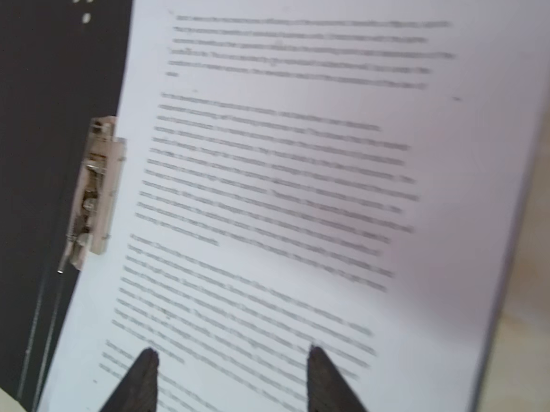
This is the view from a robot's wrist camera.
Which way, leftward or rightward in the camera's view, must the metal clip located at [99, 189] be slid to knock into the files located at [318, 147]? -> rightward
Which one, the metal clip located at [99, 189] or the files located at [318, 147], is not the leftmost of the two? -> the files
